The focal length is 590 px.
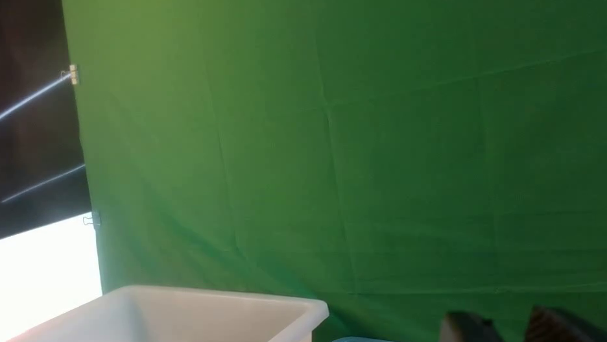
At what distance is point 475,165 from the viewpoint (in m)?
0.68

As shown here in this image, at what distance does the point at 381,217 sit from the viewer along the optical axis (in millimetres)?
753

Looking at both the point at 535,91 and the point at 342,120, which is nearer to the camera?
the point at 535,91

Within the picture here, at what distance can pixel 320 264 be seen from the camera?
813 millimetres

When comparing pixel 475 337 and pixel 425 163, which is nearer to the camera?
pixel 475 337

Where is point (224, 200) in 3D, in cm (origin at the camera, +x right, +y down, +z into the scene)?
(-11.8, 4.5, 87.9)

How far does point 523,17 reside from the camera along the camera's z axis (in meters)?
0.63

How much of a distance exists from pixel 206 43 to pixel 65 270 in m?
1.41

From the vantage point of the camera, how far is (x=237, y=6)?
0.80 meters

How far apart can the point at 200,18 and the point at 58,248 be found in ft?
4.56

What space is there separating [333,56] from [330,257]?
0.27 m

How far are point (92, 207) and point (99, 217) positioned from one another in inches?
0.92

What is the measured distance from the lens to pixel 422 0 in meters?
0.68

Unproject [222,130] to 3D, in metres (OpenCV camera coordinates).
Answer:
(-0.118, -0.059, 0.855)

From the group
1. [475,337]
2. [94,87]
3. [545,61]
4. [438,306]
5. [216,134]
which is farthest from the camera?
[94,87]

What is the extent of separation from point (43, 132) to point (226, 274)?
486mm

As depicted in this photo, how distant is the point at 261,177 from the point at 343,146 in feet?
0.46

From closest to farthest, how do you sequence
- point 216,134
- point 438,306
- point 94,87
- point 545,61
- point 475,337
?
point 475,337
point 545,61
point 438,306
point 216,134
point 94,87

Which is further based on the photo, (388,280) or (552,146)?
(388,280)

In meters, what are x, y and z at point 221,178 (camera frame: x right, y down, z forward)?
(-0.122, 0.012, 0.873)

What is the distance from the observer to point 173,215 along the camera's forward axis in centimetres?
93.9

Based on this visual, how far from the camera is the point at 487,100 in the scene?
2.175 ft

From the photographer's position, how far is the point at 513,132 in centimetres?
65.6
